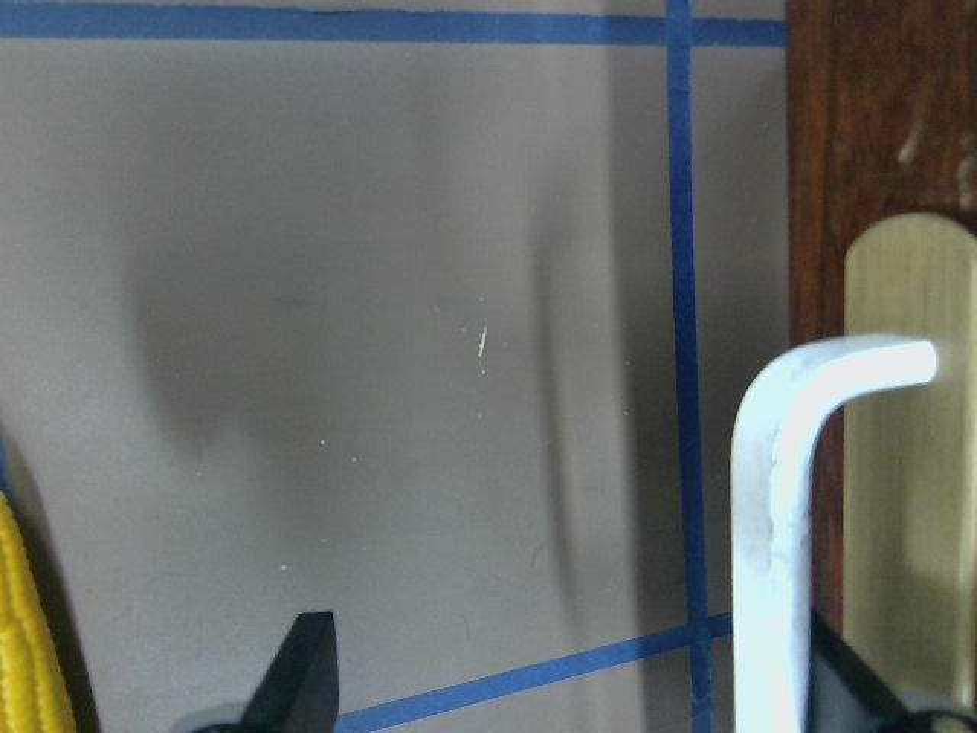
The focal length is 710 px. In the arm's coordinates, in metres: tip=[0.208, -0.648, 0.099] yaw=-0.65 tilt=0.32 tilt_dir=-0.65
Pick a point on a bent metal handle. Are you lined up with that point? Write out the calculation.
Bent metal handle: pixel (815, 377)
Where the gripper would land: (437, 496)
Offset right in the image ~ 0.039 m
Offset up in the image ~ 0.058 m
Image right, in the arm's axes = (cos(yaw), sin(yaw)) = (cos(-0.65), sin(-0.65)) = (0.796, -0.605)
Image up, in the arm's axes = (-sin(yaw), cos(yaw)) = (0.605, 0.796)
Move = offset right * image right + offset up * image up = 0.039 * (0.796, -0.605) + 0.058 * (0.605, 0.796) = (0.066, 0.023) m
Goal = tip + move = (0.208, -0.648) + (0.066, 0.023) = (0.274, -0.625) m
Distance to move = sqrt(0.066**2 + 0.023**2) = 0.070 m
Lined up (within 0.02 m)? 0.070 >= 0.02, so no
